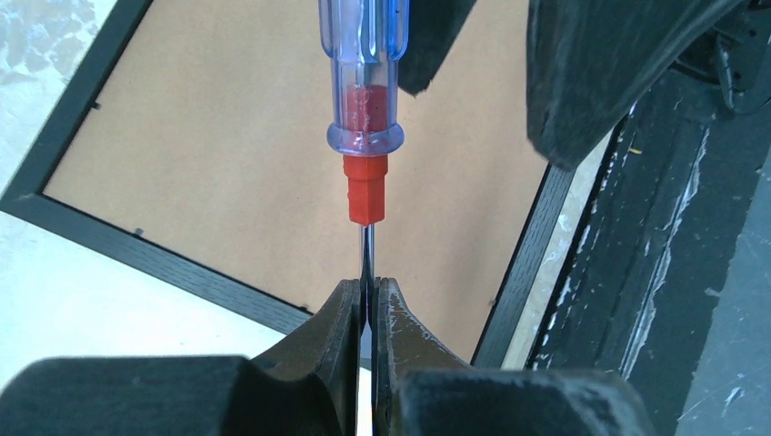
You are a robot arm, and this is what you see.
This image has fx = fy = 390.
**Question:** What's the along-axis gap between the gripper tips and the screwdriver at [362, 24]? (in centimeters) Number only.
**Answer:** 0.6

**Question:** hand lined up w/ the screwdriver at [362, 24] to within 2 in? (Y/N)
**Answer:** N

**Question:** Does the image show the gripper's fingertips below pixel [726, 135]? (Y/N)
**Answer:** Y

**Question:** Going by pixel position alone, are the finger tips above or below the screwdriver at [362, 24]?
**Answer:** below

